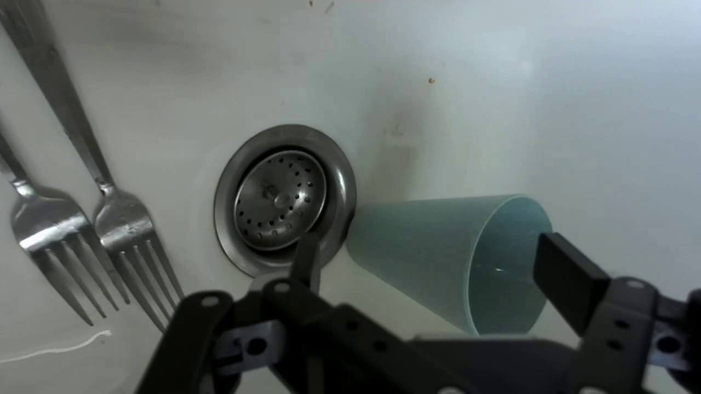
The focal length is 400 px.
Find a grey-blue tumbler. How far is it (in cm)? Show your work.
Location: (421, 243)
Edges: (448, 199), (453, 324)
Apparent size = sqrt((453 - 448)**2 + (324 - 199)**2) = 125 px
Actual size ~ 7.1 cm
Distance = focal length * actual size / apparent size = 400 * 7.1 / 125 = 22.7 cm
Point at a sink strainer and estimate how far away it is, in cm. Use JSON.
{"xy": [282, 200], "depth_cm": 29.1}
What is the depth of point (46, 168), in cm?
18.7
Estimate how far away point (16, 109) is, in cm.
17.7
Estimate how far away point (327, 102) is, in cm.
28.5
